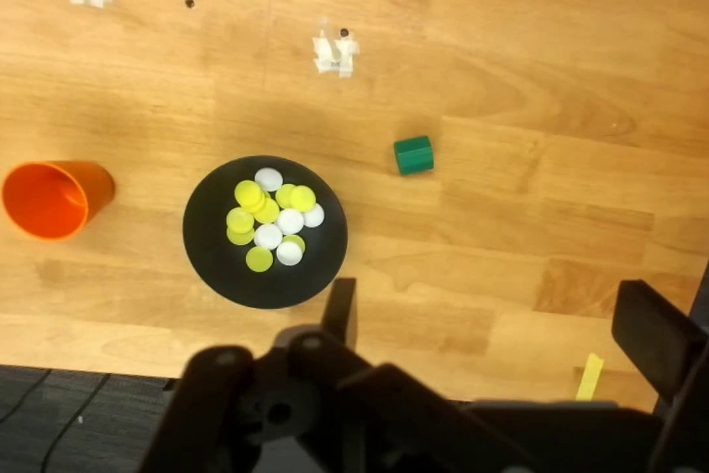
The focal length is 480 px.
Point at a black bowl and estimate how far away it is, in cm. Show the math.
Location: (210, 259)
Edge pixels: (182, 232), (347, 232)
Span in the image = 347 − 182 = 165 px
Physical span ≈ 17.1 cm
Distance = focal length × physical span / span in the image = 480 × 17.1 / 165 = 49.7 cm
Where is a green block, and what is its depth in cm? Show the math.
Location: (414, 156)
Edge pixels: (395, 159), (432, 152)
Span in the image = √((432 − 395)² + (159 − 152)²) = 38 px
Physical span ≈ 4.1 cm
Distance = focal length × physical span / span in the image = 480 × 4.1 / 38 = 51.8 cm
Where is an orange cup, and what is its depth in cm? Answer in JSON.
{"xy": [56, 200], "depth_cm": 51.6}
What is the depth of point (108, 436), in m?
1.45
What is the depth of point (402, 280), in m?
0.61
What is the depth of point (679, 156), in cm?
59.3
